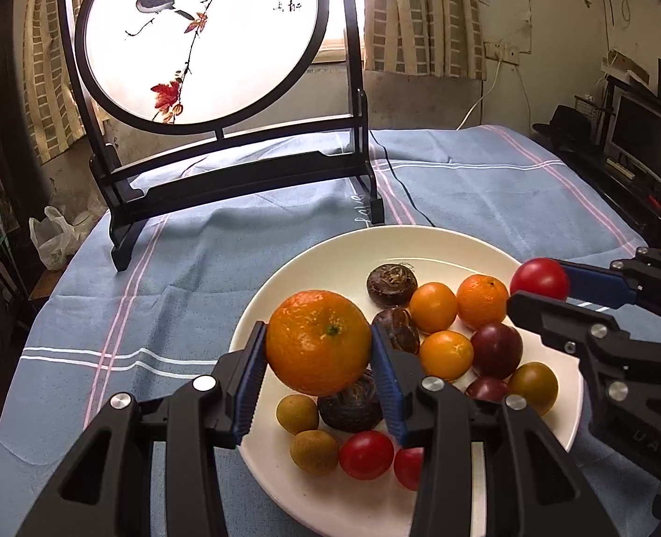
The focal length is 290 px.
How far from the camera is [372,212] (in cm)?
32.8

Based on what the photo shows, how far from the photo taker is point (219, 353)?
215 millimetres

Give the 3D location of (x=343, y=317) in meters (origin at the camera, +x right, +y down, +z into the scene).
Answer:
(0.005, 0.018, 0.105)

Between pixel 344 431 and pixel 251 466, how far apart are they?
0.192 feet

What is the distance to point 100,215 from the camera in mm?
849

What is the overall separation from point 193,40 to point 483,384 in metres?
0.397

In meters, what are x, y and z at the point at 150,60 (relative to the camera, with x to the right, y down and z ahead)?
(-0.195, -0.228, 0.205)

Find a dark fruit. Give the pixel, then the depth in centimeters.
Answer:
(351, 407), 15.1 centimeters

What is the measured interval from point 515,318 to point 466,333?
9.8cm

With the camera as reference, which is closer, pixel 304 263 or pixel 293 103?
pixel 304 263

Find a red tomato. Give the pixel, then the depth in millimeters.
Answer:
(408,468), 121 millimeters

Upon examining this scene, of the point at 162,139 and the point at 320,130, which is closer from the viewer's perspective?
the point at 320,130

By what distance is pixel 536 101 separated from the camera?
0.857m

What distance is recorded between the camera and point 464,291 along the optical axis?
7.72 inches

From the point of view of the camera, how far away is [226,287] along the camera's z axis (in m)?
0.269

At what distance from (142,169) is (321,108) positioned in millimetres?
781

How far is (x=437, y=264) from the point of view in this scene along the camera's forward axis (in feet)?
0.812

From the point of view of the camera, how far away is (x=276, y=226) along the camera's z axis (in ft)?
1.106

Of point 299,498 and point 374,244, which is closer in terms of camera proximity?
point 299,498
